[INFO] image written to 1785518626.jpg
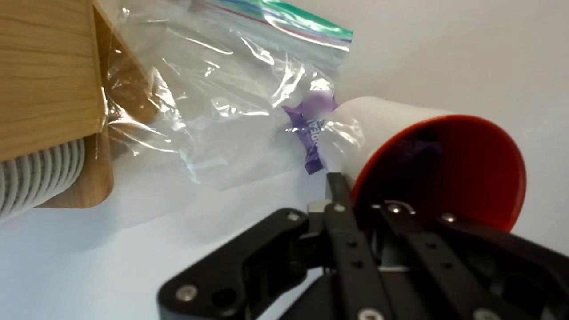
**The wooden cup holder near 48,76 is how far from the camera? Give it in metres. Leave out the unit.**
0.196

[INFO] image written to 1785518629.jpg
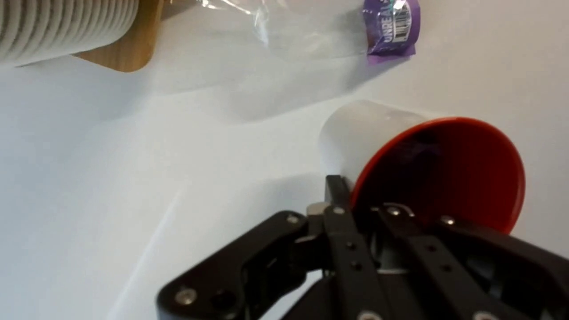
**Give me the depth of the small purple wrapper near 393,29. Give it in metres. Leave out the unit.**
0.257

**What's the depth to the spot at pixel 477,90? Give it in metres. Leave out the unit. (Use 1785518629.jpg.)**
0.301

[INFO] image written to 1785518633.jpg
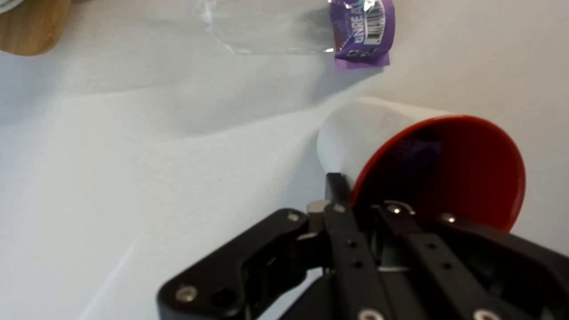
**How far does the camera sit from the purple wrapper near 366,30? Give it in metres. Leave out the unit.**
0.220

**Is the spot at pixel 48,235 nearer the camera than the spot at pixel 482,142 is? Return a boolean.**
False

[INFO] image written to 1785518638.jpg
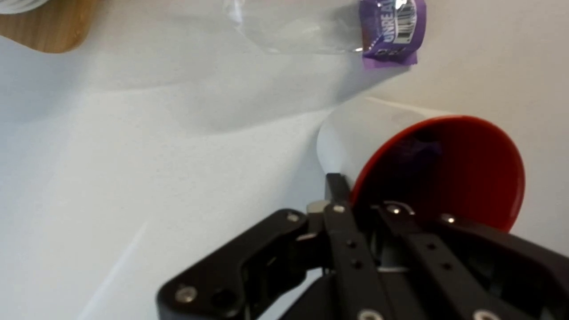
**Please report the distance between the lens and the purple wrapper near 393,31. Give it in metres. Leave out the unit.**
0.214

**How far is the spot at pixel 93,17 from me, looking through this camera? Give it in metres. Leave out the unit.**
0.220

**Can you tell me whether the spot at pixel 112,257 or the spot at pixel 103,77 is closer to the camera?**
spot at pixel 103,77

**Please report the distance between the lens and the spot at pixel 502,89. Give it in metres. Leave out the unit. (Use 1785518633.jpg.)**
0.262

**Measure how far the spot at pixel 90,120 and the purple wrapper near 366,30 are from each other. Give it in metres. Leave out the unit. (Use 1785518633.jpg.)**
0.207

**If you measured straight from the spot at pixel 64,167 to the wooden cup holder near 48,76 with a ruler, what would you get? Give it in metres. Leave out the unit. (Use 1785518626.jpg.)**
0.072

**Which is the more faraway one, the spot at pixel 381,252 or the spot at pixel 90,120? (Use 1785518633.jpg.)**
spot at pixel 90,120

